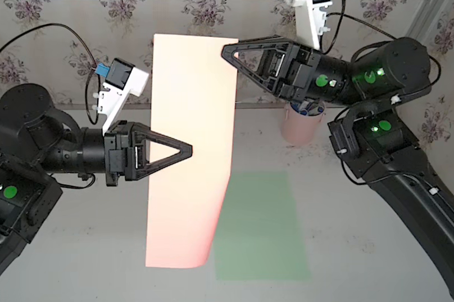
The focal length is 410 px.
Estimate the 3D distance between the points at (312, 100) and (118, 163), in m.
0.262
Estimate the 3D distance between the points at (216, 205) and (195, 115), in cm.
12.0
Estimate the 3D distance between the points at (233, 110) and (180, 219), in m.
0.156
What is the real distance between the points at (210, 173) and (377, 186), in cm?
20.5
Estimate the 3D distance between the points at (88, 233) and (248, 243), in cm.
37.4
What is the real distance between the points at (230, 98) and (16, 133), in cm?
25.2
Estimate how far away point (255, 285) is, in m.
0.887
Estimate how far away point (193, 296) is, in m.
0.873
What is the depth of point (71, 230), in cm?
96.7
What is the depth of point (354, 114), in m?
0.503
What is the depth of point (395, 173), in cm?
48.0
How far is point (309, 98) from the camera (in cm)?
53.2
